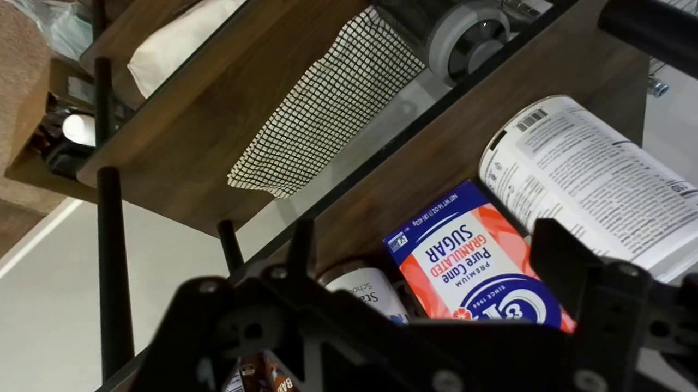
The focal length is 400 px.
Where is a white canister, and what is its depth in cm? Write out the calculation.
Position in the image: (588, 179)
Edges: (500, 129), (673, 253)
Size in the image = √((673 − 500)² + (253 − 129)²) = 213 px
True size ≈ 14.2 cm
Distance = focal length × true size ÷ size in the image = 400 × 14.2 ÷ 213 = 26.7 cm
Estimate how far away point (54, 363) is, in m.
1.142
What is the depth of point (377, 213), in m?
0.337
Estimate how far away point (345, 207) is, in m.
0.313
